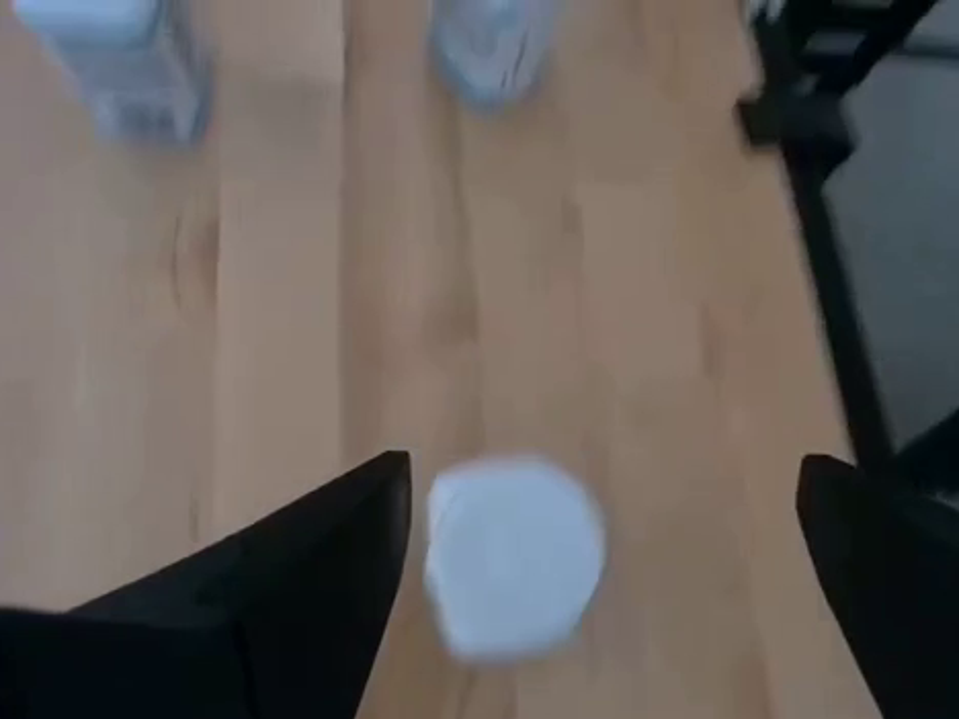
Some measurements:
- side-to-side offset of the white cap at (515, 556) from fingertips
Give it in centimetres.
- Left by 2 centimetres
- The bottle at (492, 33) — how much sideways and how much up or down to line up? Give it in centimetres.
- Left by 3 centimetres and up by 9 centimetres
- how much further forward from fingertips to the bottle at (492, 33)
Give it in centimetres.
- 18 centimetres
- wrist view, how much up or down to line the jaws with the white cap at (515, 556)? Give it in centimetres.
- Down by 4 centimetres
